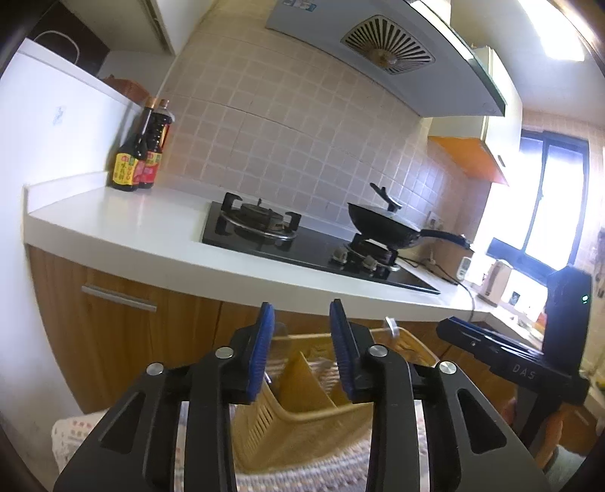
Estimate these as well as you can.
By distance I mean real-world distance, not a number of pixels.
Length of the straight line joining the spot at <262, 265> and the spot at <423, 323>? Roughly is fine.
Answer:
48 centimetres
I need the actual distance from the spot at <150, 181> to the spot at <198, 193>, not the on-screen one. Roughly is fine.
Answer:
21 centimetres
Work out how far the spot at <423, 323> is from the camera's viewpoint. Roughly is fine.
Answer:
57 centimetres
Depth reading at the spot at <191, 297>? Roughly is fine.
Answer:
32 centimetres
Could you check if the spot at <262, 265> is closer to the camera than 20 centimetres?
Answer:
no
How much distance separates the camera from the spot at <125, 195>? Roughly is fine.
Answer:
45 centimetres
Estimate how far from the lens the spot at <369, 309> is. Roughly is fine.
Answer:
44 centimetres
